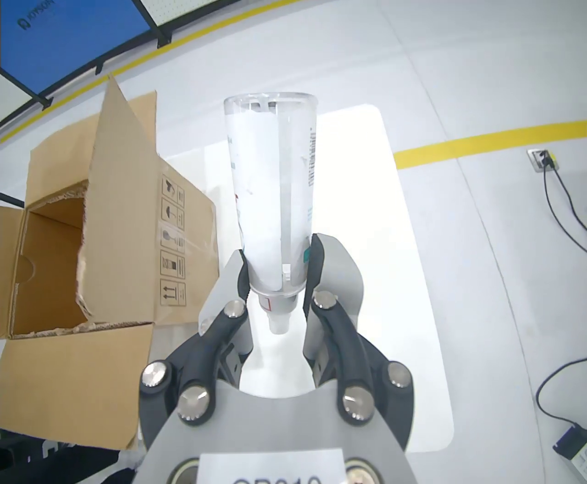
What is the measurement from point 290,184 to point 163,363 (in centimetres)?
7.6

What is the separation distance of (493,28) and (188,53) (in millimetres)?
2209

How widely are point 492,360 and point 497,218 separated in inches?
22.69

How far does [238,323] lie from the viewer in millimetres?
82

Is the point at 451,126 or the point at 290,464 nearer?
the point at 290,464

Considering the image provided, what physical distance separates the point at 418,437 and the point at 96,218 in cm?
46.4

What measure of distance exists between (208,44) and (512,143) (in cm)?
220.1

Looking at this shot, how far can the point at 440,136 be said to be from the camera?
1094mm

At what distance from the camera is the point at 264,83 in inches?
57.33

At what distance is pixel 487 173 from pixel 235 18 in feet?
7.244

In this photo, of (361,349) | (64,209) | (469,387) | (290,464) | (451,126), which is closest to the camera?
(290,464)

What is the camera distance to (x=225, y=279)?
0.103 m

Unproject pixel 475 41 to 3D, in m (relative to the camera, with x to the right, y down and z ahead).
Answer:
(1.159, -1.232, 1.203)

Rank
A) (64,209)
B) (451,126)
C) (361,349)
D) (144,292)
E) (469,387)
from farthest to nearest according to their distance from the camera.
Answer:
(451,126) > (469,387) > (64,209) > (144,292) > (361,349)

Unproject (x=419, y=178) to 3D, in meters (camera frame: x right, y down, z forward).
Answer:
(0.630, -0.293, 1.041)

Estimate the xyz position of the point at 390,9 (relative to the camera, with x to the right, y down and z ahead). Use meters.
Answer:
(0.719, -1.617, 1.405)

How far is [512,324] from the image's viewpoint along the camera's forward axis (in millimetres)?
787

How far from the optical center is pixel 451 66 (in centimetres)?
119.2

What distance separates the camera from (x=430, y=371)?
30.5 centimetres

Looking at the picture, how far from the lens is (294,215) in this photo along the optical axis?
96 mm

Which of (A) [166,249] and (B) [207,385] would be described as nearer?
(B) [207,385]

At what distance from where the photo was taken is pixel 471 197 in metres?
0.963

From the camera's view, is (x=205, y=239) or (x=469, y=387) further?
(x=469, y=387)
